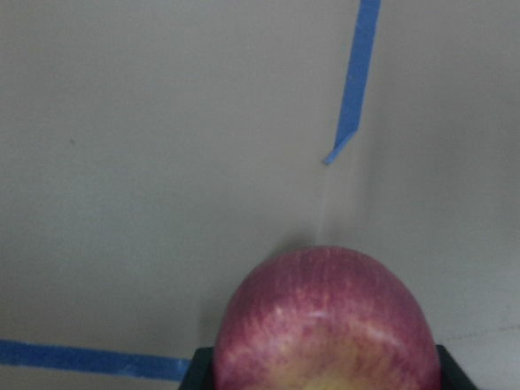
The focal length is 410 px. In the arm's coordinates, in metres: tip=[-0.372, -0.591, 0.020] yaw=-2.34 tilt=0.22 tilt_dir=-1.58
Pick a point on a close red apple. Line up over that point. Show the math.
Close red apple: at (325, 345)
Going straight down, the gripper lands at: (317, 361)
Error right in the image ≈ -0.005 m
Error up in the image ≈ 0.016 m
Image right, in the arm's axes = (cos(yaw), sin(yaw)) = (cos(-2.34), sin(-2.34)) = (-0.696, -0.718)
Image up, in the arm's axes = (-sin(yaw), cos(yaw)) = (0.718, -0.696)
Move = error right × image right + error up × image up = -0.005 × (-0.696, -0.718) + 0.016 × (0.718, -0.696) = (0.015, -0.008) m
Goal = tip + move = (-0.372, -0.591) + (0.015, -0.008) = (-0.357, -0.599) m
Distance to move = √(0.015² + (-0.008)²) = 0.017 m
Already lined up (within 0.02 m)? 0.017 < 0.02, so yes
